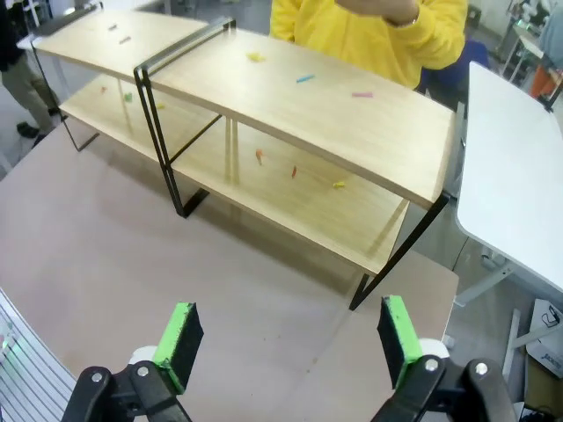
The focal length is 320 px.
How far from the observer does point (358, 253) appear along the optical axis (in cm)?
47.1

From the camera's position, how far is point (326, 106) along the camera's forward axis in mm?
371

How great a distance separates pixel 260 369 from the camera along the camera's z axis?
515mm

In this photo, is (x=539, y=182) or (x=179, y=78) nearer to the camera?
(x=179, y=78)

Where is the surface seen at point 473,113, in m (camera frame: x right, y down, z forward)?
(0.707, -0.383, 0.985)

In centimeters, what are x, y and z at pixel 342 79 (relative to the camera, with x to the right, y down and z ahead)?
(8.4, -19.2, 41.0)

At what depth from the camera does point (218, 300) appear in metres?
0.579

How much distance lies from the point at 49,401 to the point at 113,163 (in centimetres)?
63.1

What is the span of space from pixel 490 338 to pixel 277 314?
145.0 cm

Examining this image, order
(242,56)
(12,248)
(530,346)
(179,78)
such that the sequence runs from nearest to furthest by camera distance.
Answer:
1. (179,78)
2. (242,56)
3. (12,248)
4. (530,346)

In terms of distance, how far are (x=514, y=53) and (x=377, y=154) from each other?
12.144 feet

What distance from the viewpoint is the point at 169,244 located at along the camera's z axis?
2.072 feet

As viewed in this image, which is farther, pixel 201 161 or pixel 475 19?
pixel 475 19

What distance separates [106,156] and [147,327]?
1.566 feet

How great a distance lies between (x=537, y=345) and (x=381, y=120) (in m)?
1.758

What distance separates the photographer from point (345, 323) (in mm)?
570

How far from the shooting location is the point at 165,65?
396mm

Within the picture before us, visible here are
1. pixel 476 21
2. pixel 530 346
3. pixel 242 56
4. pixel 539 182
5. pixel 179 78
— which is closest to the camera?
pixel 179 78

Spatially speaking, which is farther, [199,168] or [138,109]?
[138,109]

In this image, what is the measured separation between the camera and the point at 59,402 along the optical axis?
0.528 m

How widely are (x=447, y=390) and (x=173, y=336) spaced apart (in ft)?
0.340

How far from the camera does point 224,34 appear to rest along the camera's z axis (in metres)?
0.458

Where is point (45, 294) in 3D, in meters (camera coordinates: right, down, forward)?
(-0.508, 0.164, 0.539)
